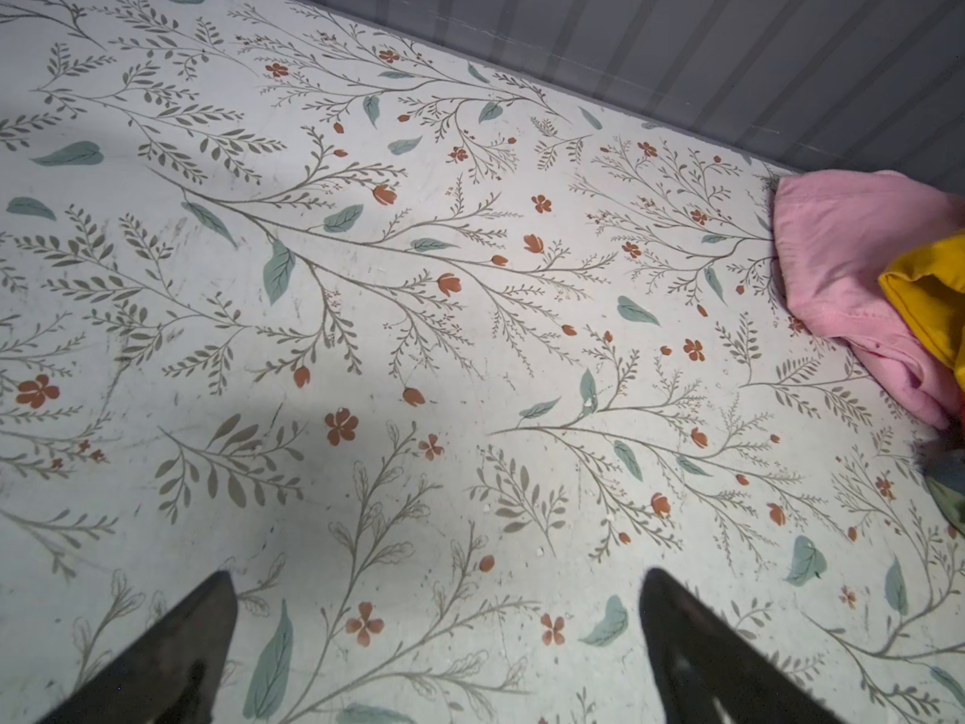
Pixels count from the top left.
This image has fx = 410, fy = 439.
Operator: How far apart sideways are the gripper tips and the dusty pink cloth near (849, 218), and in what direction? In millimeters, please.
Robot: right: 340
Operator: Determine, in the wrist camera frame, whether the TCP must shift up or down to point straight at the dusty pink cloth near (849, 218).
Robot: up
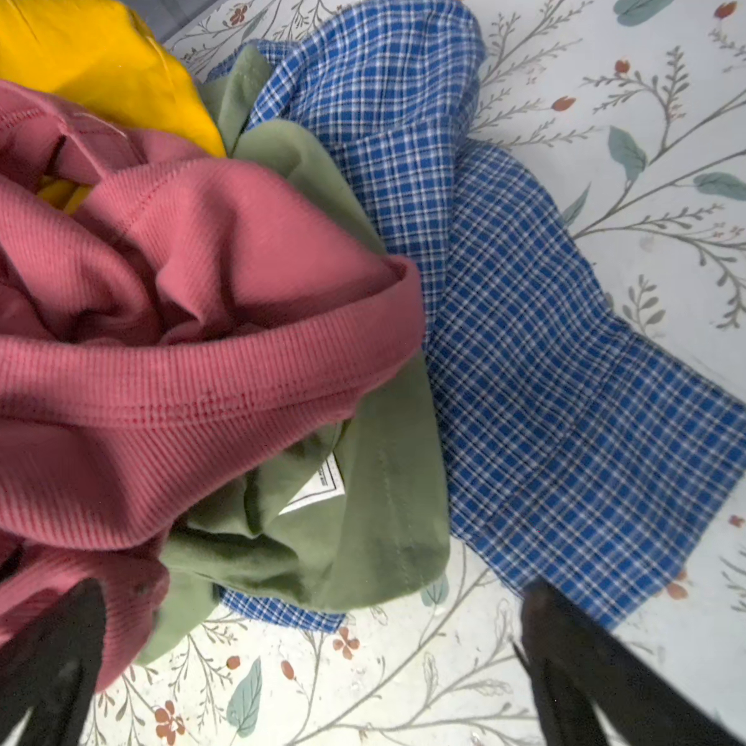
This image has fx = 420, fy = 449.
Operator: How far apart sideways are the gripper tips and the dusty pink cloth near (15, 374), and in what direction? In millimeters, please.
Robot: left: 75
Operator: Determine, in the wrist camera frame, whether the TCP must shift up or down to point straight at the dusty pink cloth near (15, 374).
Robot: up
